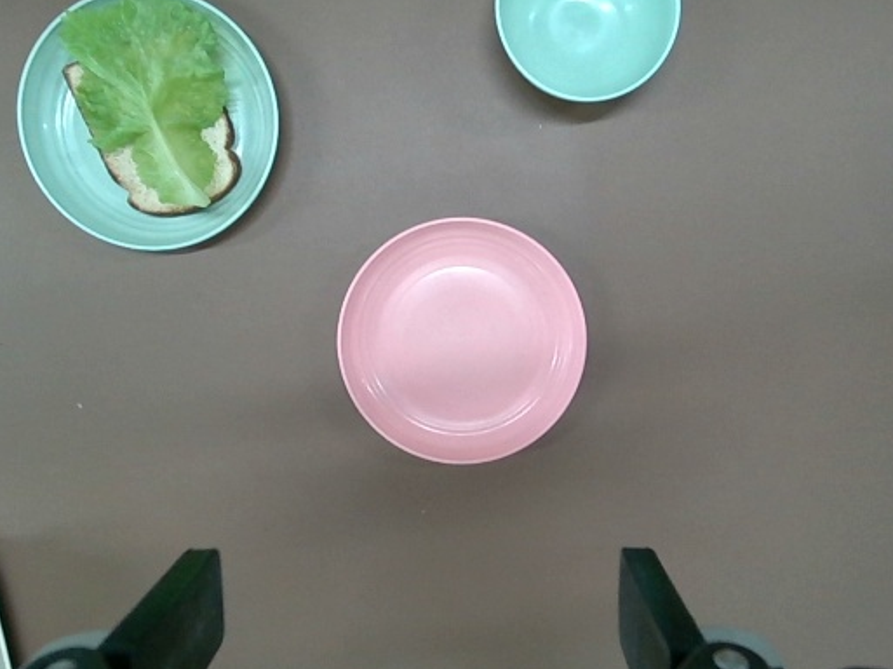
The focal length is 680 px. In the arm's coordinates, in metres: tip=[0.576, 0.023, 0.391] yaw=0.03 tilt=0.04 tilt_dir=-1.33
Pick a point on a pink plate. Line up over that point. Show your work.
Pink plate: at (462, 340)
Where the gripper would land: (448, 323)
Gap right in the picture ≈ 0.011 m
Gap up in the picture ≈ -0.014 m
Picture right, in the arm's axes = (cos(yaw), sin(yaw)) = (cos(0.03), sin(0.03)) = (1.000, 0.030)
Picture up, in the arm's axes = (-sin(yaw), cos(yaw)) = (-0.030, 1.000)
Move = gap right × picture right + gap up × picture up = 0.011 × (1.000, 0.030) + (-0.014) × (-0.030, 1.000) = (0.011, -0.014) m
Goal = tip + move = (0.576, 0.023) + (0.011, -0.014) = (0.587, 0.009) m
Distance to move = √(0.011² + (-0.014)²) = 0.018 m
Lined up to begin with (within 0.02 m)? 0.018 < 0.02, so yes
